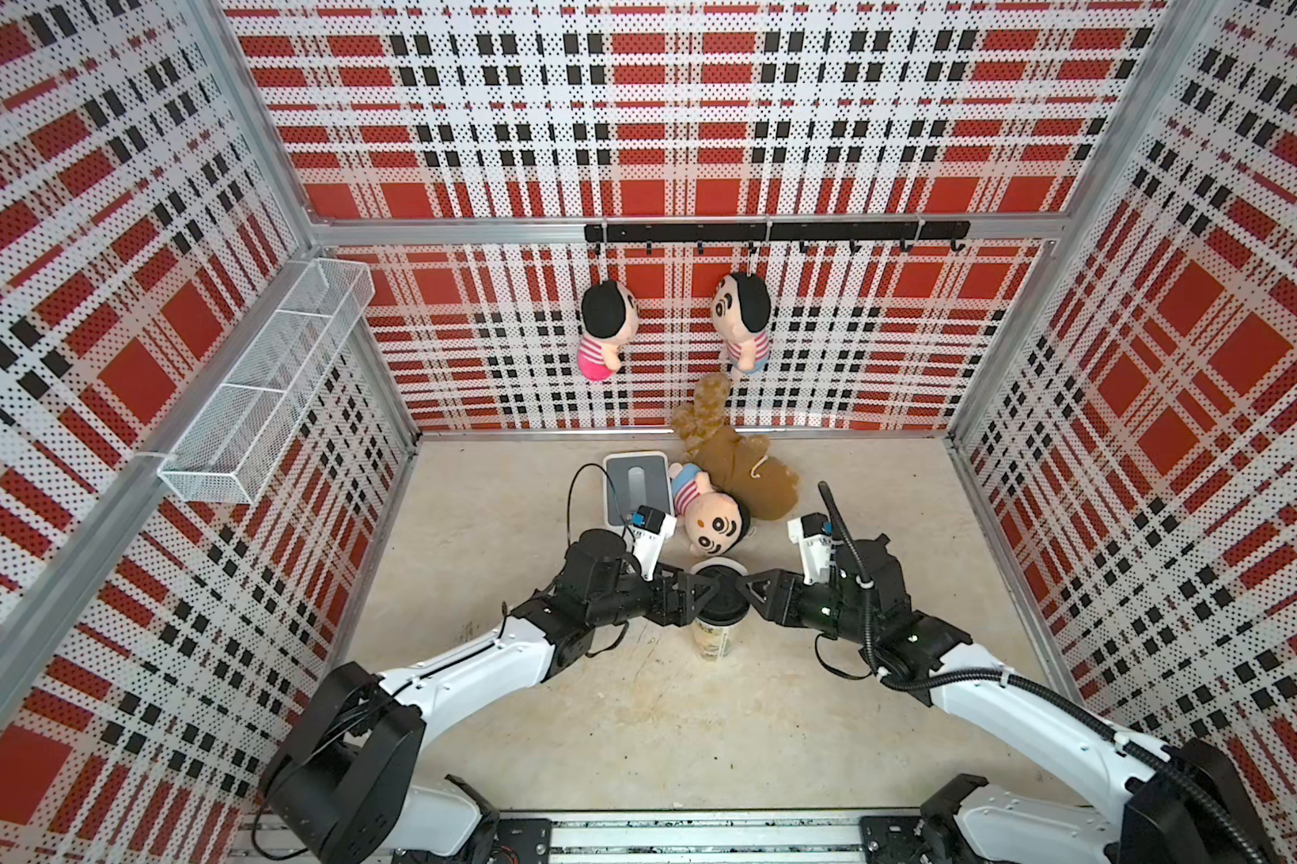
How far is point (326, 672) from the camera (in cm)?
96.2
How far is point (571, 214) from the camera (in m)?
0.914
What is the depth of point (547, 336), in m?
1.110
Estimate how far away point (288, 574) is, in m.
0.881
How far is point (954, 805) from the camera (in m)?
0.647
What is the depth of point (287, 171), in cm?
84.0
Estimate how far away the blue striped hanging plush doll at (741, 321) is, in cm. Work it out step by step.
Edges: (741, 271), (741, 371)
Real span ≈ 16.1 cm
Span in pixels = 371 − 271 = 100 px
Focal length ≈ 580 px
Distance from the camera = focal length × real span ÷ span in pixels = 580 × 16.1 ÷ 100 = 93.4 cm
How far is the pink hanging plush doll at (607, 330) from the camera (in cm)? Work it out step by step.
Edges: (607, 280), (607, 380)
Real span ≈ 16.8 cm
Span in pixels = 380 − 280 = 100 px
Distance from the camera = focal length × real span ÷ span in pixels = 580 × 16.8 ÷ 100 = 97.4 cm
